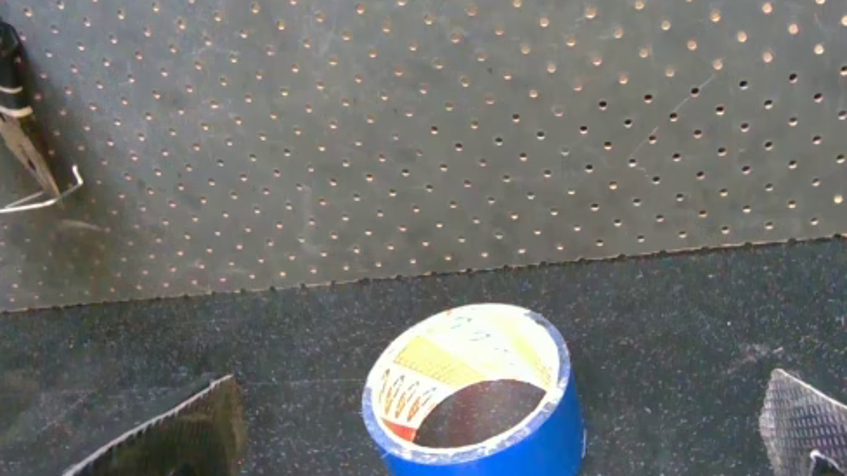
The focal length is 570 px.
Prompt: Quick one: gripper-relative move to the tape roll at x=473, y=416, all three components? (Unit: centimeters)
Response: 1.7 centimetres to the left, 15.1 centimetres down, 12.5 centimetres forward.

Prompt: Report fingertip-to-pegboard at x=615, y=73 range. (Unit: centimeters)
Response: About 25.1 centimetres.

